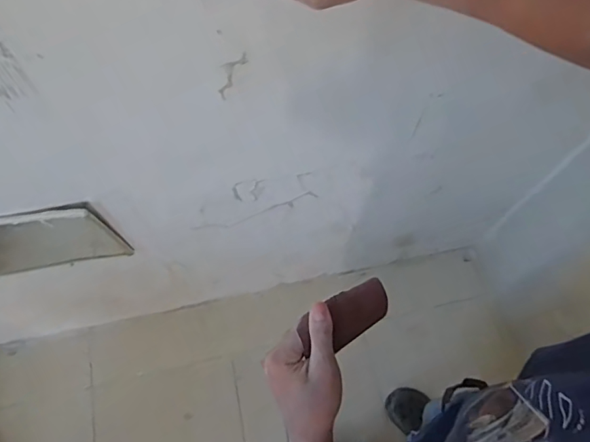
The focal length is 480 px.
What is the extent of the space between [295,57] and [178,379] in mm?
1123

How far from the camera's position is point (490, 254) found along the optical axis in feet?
4.527

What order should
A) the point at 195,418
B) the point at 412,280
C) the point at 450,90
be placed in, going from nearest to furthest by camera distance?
the point at 450,90, the point at 195,418, the point at 412,280

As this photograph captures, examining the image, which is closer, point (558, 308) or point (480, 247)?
point (558, 308)

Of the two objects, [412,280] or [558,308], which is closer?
[558,308]

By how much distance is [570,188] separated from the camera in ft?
3.780

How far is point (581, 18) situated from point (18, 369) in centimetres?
152.8

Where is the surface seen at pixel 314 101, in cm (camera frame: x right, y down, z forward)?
(2.7, -16.4, 65.5)

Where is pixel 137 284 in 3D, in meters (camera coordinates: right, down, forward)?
(-0.448, 0.181, 1.388)

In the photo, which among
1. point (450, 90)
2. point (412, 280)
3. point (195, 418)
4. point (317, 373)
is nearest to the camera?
point (317, 373)

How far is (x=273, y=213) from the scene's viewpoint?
129.0 cm

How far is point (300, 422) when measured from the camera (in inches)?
16.44

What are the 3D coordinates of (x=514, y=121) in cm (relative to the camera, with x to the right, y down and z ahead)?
(54.6, -24.8, 117.3)

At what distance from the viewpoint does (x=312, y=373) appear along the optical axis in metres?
0.421

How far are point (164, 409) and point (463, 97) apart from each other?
46.73 inches

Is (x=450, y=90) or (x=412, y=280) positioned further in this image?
(x=412, y=280)

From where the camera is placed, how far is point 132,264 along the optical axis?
1.367 m

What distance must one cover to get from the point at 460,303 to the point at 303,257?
530 millimetres

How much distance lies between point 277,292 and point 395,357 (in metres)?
0.430

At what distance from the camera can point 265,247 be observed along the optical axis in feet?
4.399

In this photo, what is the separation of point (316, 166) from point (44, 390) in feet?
3.559

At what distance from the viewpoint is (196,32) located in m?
0.490

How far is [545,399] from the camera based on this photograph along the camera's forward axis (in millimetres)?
308
